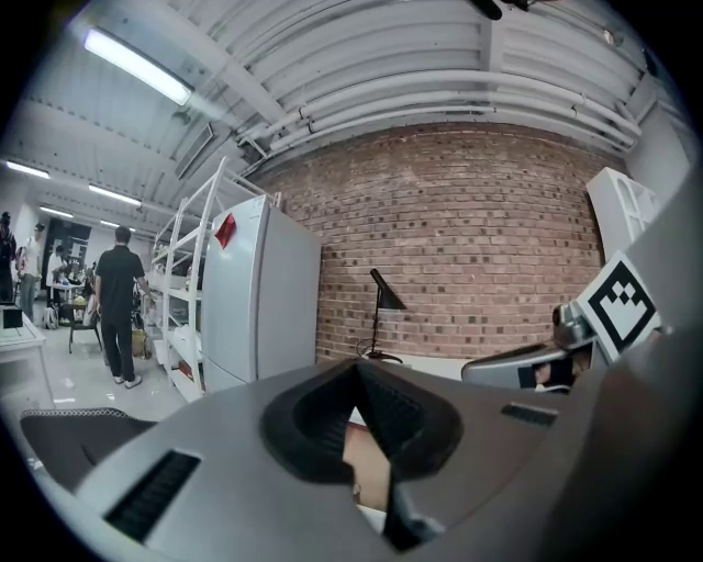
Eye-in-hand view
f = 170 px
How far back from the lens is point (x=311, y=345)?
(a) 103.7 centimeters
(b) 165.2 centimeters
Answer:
(a)
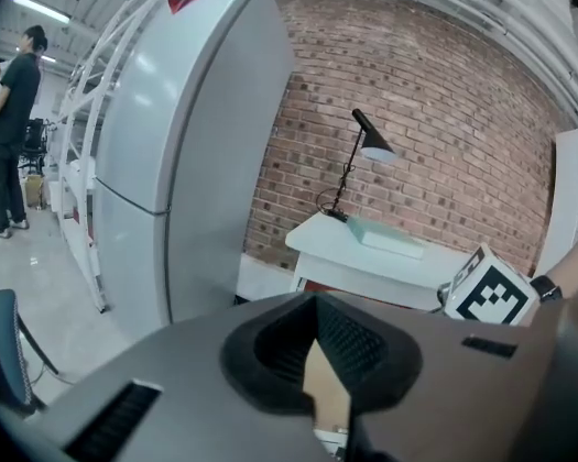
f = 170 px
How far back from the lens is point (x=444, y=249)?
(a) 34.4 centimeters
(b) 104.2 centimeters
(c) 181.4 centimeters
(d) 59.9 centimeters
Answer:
(d)
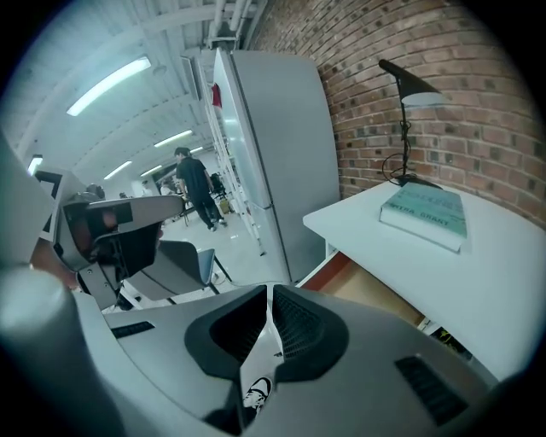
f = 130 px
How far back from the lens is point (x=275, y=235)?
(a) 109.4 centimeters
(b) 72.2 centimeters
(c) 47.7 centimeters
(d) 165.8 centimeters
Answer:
(b)
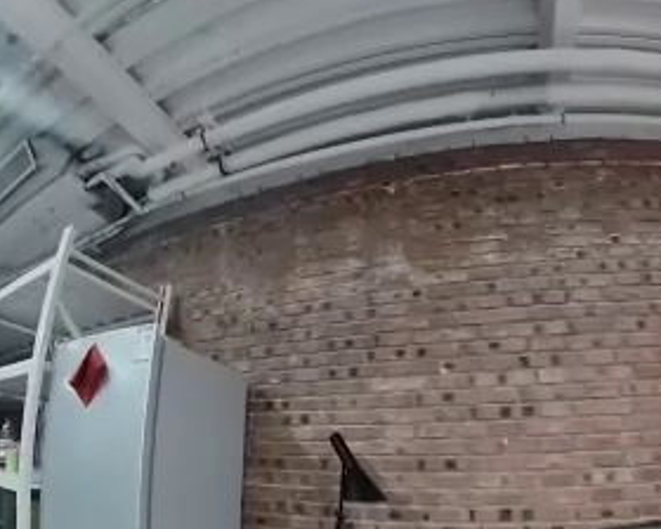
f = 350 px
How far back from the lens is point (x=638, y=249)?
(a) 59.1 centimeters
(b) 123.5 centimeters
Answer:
(b)
